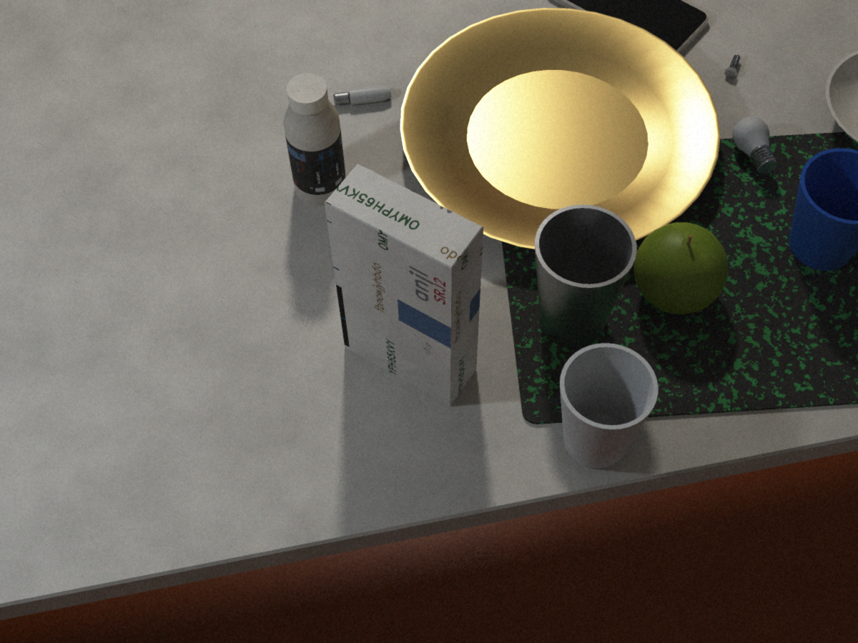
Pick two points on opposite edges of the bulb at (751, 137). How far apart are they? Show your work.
True size ≈ 4.9 cm
Endpoints: (746, 117), (760, 173)
Size in the image = √((760 - 746)² + (173 - 117)²) = 58 px
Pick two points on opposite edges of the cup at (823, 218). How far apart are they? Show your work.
True size ≈ 9.4 cm
Endpoints: (823, 151), (823, 270)
Size in the image = 270 - 151 = 119 px
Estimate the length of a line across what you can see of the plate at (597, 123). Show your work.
True size ≈ 26.3 cm
Endpoints: (402, 140), (717, 113)
Size in the image = √((717 - 402)² + (140 - 113)²) = 316 px
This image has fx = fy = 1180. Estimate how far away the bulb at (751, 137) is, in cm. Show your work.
Distance = focal length · true size / size in the image = 1180 · 4.9 / 58 = 99.7 cm
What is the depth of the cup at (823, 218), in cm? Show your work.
Distance = focal length · true size / size in the image = 1180 · 9.4 / 119 = 93.2 cm
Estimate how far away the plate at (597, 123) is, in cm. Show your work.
Distance = focal length · true size / size in the image = 1180 · 26.3 / 316 = 98.2 cm
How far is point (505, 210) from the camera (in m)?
0.950
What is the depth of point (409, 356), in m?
0.846
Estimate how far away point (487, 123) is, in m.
1.005
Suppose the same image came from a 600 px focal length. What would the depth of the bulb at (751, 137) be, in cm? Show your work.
Distance = focal length · true size / size in the image = 600 · 4.9 / 58 = 50.7 cm
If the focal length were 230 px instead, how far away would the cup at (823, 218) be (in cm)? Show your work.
Distance = focal length · true size / size in the image = 230 · 9.4 / 119 = 18.2 cm
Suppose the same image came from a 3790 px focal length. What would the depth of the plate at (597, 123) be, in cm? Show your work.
Distance = focal length · true size / size in the image = 3790 · 26.3 / 316 = 315.4 cm
